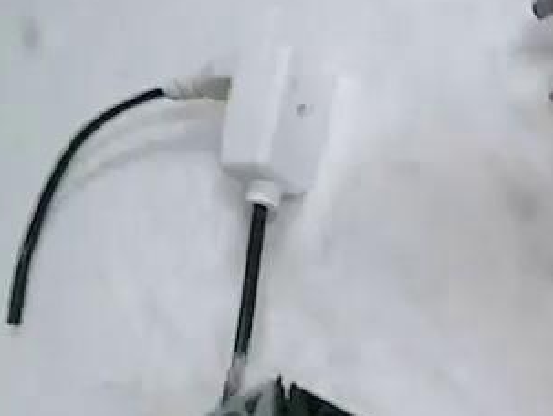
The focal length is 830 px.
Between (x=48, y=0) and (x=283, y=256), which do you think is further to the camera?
(x=48, y=0)

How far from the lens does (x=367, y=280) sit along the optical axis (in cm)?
22.5

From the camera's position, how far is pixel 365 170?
23.7 cm

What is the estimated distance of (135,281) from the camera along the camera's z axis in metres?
0.269

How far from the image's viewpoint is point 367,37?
0.251 m

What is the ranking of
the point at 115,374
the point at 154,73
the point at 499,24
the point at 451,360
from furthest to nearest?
1. the point at 154,73
2. the point at 115,374
3. the point at 499,24
4. the point at 451,360

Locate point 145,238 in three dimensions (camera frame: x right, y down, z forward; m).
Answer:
(-0.043, 0.010, 0.273)

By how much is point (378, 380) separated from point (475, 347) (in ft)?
0.089

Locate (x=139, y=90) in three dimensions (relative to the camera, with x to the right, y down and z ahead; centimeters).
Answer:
(-4.8, -4.1, 29.7)

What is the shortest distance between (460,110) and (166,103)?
108mm

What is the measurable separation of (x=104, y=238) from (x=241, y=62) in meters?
0.079

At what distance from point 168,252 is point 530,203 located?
4.54 inches

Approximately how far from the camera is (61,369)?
0.272 meters

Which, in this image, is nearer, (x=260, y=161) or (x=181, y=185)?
(x=260, y=161)

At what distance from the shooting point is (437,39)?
0.239m

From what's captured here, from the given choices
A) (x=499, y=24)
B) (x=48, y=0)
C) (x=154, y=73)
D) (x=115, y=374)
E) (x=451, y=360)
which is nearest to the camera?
(x=451, y=360)

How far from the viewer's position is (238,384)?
23.4 cm

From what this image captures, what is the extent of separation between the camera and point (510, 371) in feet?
0.646

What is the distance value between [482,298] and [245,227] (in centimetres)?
7.9

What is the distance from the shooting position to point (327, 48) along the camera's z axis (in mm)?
258

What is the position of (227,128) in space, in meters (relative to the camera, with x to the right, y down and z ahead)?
(-0.014, -0.023, 0.242)

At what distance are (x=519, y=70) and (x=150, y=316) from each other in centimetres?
13.2

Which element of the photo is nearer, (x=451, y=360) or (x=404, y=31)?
(x=451, y=360)
